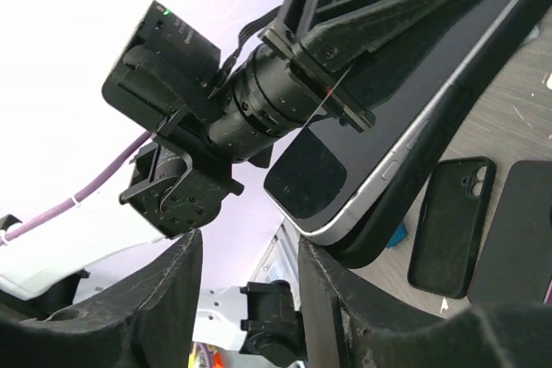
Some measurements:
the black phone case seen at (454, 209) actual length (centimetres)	15.0
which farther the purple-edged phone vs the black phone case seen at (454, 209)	black phone case
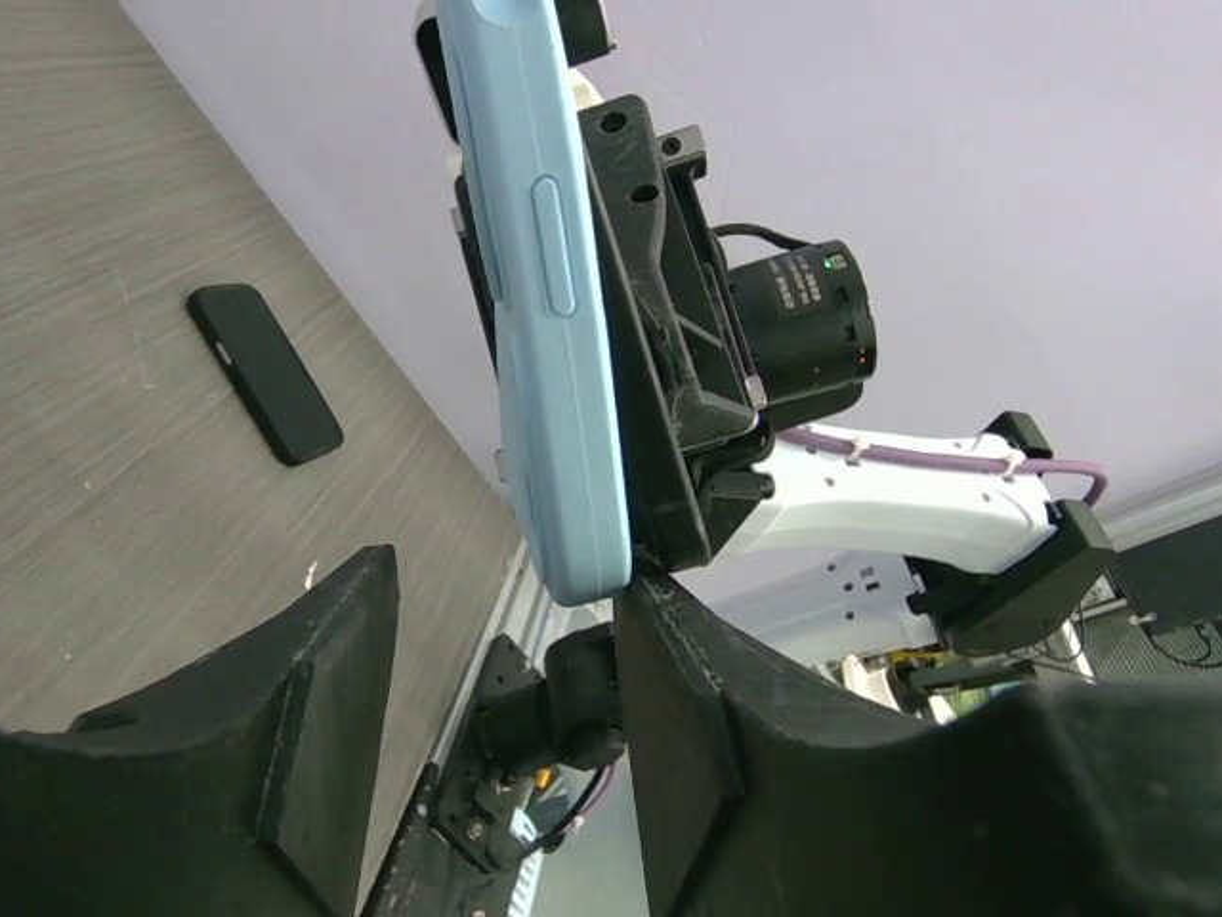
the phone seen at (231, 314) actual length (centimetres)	15.1
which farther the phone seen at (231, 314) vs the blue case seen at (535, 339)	phone
